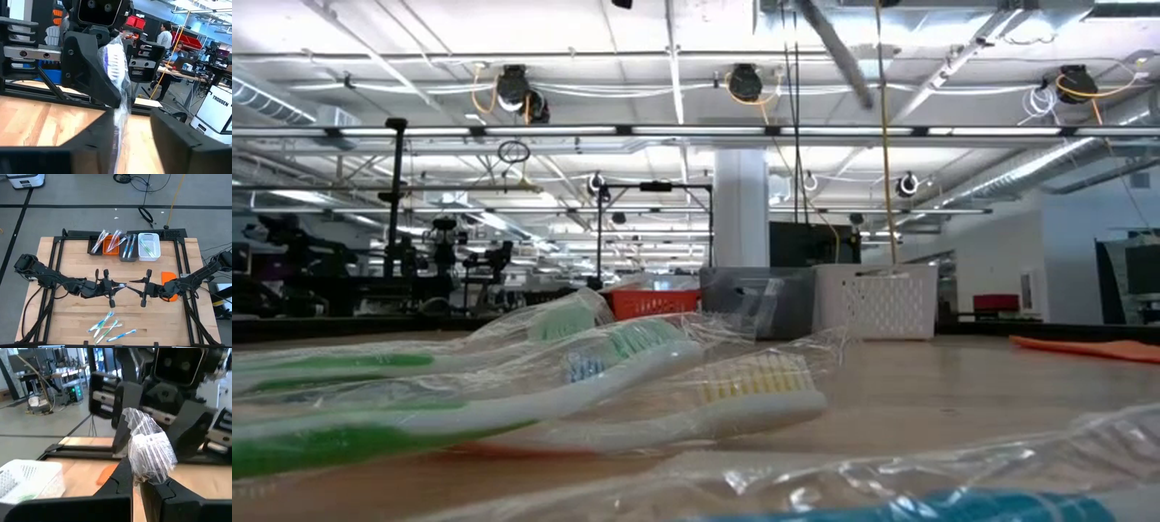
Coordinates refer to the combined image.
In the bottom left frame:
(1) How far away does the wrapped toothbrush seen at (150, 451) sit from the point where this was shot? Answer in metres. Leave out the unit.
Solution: 0.078
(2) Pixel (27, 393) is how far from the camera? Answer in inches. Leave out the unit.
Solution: 185.9
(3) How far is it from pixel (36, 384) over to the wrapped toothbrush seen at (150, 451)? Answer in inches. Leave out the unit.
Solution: 205.6
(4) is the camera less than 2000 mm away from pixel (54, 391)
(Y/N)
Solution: N
